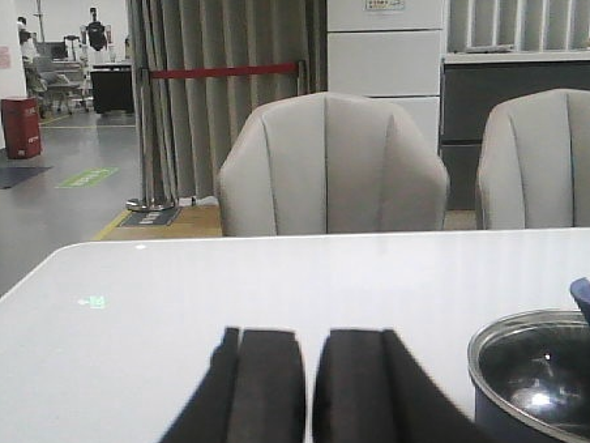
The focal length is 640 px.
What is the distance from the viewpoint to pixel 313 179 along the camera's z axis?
139.4 centimetres

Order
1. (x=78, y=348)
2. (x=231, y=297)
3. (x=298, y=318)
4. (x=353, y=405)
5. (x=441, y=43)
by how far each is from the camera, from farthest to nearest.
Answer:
(x=441, y=43) → (x=231, y=297) → (x=298, y=318) → (x=78, y=348) → (x=353, y=405)

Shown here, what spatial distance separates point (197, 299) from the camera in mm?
722

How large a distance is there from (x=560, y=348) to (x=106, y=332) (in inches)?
17.10

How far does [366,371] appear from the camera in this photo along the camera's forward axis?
0.316ft

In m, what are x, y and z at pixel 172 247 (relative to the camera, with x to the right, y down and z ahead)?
(-0.172, 0.037, 0.907)

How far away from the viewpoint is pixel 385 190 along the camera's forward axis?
1.35 meters

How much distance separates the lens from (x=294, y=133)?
1386 millimetres

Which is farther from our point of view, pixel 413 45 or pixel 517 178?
pixel 413 45

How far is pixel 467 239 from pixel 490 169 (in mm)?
419

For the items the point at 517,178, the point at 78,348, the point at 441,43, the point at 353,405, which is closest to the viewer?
the point at 353,405

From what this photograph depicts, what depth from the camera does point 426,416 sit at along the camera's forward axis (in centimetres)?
8.2

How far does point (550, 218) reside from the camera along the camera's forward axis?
1.34 meters

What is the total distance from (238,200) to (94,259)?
47.3 cm

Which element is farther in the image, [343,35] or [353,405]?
[343,35]

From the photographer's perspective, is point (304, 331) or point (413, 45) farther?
point (413, 45)

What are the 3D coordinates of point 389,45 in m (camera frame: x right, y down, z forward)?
(0.446, -0.830, 3.011)

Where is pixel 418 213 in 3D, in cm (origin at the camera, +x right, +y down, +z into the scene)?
(25.4, -1.6, 130.9)

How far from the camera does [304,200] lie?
1.39m

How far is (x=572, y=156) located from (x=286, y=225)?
0.63 metres

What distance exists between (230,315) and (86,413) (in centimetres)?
20.1

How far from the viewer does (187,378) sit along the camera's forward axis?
553mm

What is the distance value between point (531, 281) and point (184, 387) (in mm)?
429
